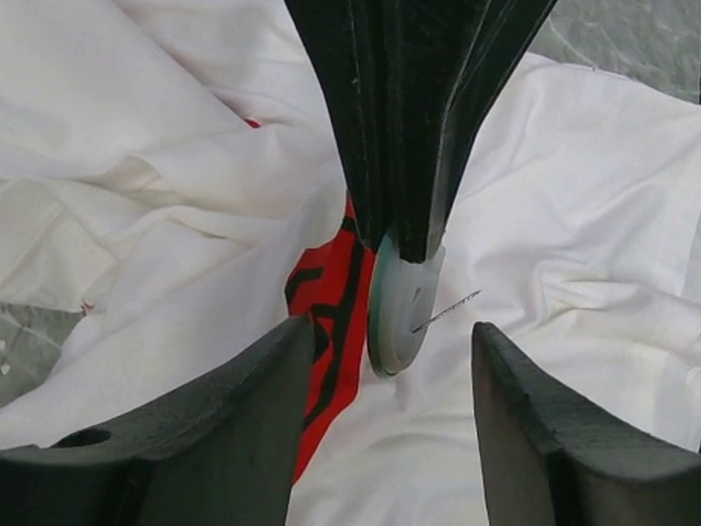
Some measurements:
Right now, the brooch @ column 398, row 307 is 1.0 in from the gripper tips.
